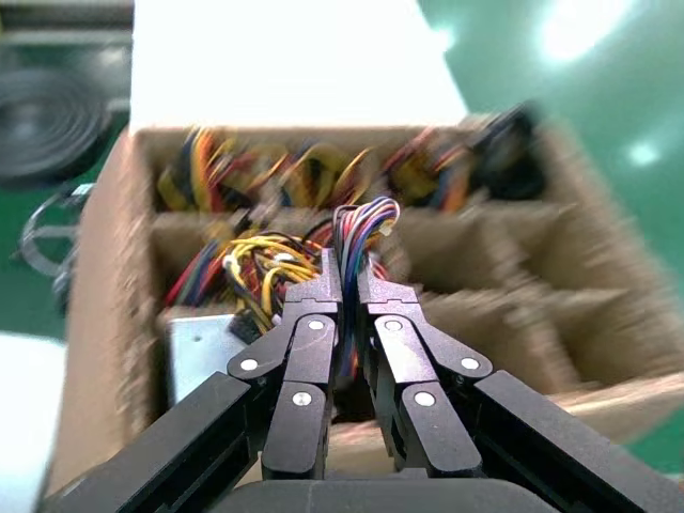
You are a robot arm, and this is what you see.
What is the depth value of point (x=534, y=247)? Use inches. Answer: About 17.1 in
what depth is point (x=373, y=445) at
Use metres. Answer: About 0.262 m
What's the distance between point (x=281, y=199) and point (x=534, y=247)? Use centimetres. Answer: About 23.9 cm
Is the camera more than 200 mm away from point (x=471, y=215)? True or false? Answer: True
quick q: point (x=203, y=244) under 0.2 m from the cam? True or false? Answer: False
